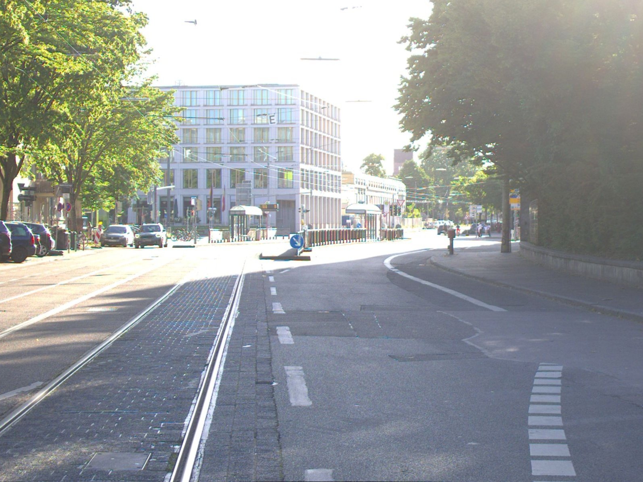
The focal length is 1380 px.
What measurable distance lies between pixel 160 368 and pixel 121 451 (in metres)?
4.91

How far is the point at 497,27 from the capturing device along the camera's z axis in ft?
107

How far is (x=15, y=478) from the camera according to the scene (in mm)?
8054

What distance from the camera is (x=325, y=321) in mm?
21145

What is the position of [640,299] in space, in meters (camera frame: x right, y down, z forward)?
(6.10, 1.11, 26.28)

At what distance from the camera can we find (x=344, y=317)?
72.2ft

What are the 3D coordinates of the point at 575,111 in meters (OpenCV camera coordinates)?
(5.98, -3.04, 32.38)

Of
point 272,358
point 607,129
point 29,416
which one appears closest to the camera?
point 29,416

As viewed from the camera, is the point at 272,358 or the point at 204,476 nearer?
the point at 204,476

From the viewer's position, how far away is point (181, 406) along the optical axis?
36.7ft

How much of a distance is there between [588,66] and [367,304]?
1140 cm

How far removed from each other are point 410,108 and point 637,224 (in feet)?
52.7

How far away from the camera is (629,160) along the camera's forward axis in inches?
1245

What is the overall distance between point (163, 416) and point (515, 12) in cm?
2201

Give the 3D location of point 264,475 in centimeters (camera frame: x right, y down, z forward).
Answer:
(-34, 140, 827)

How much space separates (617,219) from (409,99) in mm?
17498

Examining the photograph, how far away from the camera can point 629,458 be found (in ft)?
29.0

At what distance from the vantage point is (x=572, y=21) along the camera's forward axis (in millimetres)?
31987

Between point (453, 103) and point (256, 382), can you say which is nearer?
point (256, 382)

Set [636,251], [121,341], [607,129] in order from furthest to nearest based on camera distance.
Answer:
[636,251]
[607,129]
[121,341]

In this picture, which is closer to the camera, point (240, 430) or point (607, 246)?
point (240, 430)

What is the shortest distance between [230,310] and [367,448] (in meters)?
14.3

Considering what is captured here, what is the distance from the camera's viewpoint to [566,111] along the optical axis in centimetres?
3239
